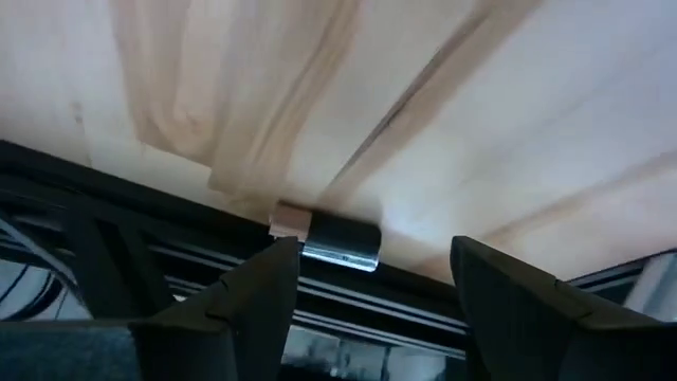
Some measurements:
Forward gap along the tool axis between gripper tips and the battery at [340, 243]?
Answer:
about 0.038 metres
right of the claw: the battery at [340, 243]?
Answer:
no
